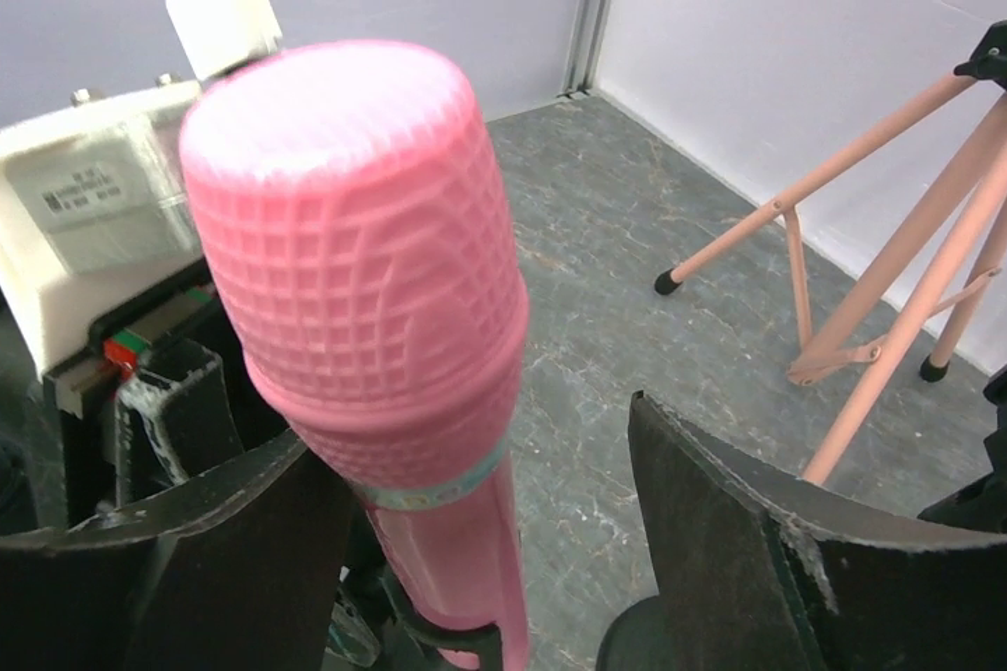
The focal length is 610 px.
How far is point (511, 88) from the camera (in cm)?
82.3
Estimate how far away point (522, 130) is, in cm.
74.2
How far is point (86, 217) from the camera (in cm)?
11.7
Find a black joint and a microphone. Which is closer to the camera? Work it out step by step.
Black joint: at (663, 285), depth ≈ 57.2 cm
Microphone: at (346, 185), depth ≈ 6.0 cm
Comparison: 6.0 < 57.2
Closer to the camera: microphone
